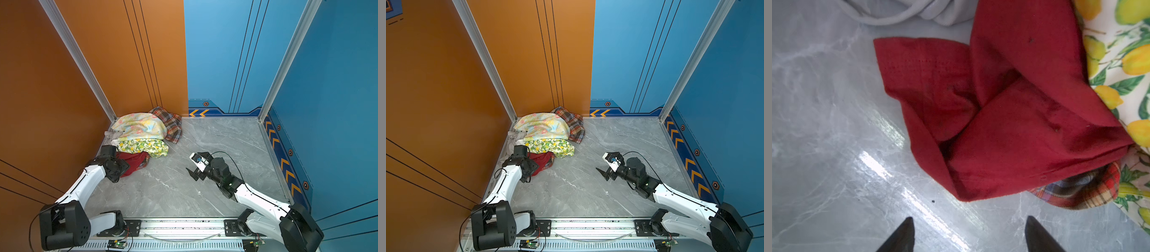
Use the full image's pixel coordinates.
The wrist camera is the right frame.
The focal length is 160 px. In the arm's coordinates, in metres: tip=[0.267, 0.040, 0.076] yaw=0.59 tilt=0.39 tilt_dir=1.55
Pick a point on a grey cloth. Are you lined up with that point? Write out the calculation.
Grey cloth: pixel (908, 11)
Where the gripper would land: (959, 194)
Offset right in the image ≈ -0.033 m
Offset up in the image ≈ 0.129 m
Image right, in the arm's axes = (cos(yaw), sin(yaw)) = (cos(0.59), sin(0.59)) = (0.831, 0.556)
Image up, in the arm's axes = (-sin(yaw), cos(yaw)) = (-0.556, 0.831)
Move = offset right × image right + offset up × image up = -0.033 × (0.831, 0.556) + 0.129 × (-0.556, 0.831) = (-0.099, 0.089) m
Target = tip + move = (0.267, 0.040) + (-0.099, 0.089) = (0.168, 0.129) m
Length of the move = √((-0.099)² + 0.089²) = 0.133 m
Lined up (within 0.02 m)? 0.133 ≥ 0.02, so no
